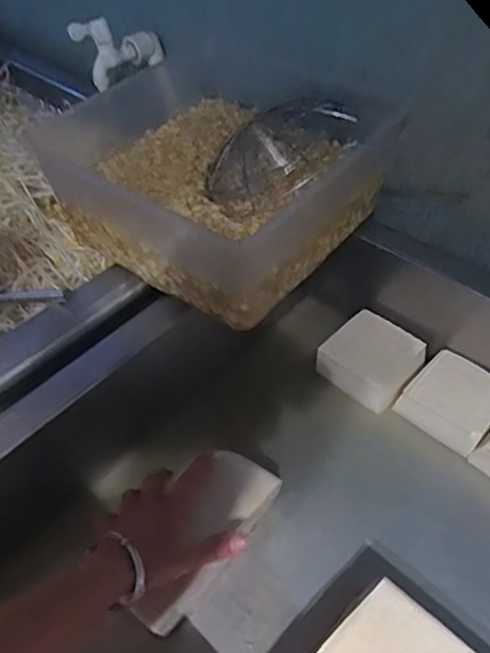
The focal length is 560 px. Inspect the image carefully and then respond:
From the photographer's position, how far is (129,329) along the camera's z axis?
593 millimetres

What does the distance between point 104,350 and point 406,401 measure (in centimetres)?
33.8

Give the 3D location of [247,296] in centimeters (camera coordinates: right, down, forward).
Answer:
(0.2, -2.7, 50.5)

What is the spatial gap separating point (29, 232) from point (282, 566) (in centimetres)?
52.0

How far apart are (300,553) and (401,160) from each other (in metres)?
0.45

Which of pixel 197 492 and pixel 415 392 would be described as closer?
pixel 197 492

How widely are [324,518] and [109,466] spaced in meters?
0.24

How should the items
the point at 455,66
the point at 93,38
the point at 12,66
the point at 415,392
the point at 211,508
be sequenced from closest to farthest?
1. the point at 211,508
2. the point at 455,66
3. the point at 415,392
4. the point at 93,38
5. the point at 12,66

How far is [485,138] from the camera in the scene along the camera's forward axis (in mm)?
573

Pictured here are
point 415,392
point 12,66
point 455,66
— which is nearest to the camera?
point 455,66

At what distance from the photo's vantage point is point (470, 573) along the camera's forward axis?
0.54 meters

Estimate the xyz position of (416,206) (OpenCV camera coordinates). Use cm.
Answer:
(20.3, -14.3, 66.4)

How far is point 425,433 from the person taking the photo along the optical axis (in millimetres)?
639

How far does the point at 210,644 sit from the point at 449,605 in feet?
0.75

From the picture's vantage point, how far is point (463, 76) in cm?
55.5

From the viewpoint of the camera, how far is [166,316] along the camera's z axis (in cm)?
59.5

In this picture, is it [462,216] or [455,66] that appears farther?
[462,216]

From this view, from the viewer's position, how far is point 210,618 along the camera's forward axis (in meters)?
0.52

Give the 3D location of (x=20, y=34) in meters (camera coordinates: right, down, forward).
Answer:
(-0.408, -0.530, 1.026)

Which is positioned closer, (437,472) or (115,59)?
(437,472)

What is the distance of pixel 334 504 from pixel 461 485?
0.14 metres

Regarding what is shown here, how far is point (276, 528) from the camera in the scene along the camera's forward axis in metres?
0.58

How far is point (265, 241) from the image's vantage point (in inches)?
18.62
